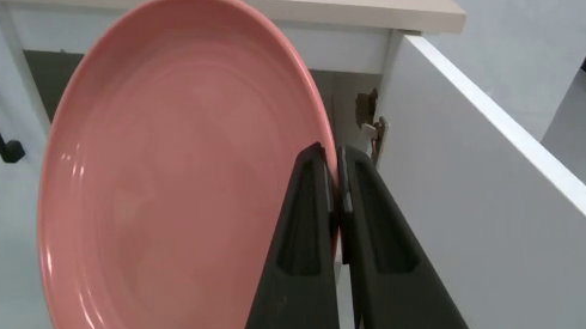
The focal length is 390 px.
* **lens-to-pink plate seen at x=183, y=178 distance:** 17.0 cm.
* **the spot at pixel x=154, y=241 distance from viewpoint:** 17.8 cm.
* **the spot at pixel x=275, y=74 depth from viewpoint:** 14.1 cm.
* **straight-line distance the spot at pixel x=275, y=74 to the pink plate seen at x=183, y=178:** 6.4 cm.
* **the spot at pixel x=239, y=174 depth value:** 15.7 cm.
* **the spot at pixel x=237, y=273 camera range:** 15.7 cm.
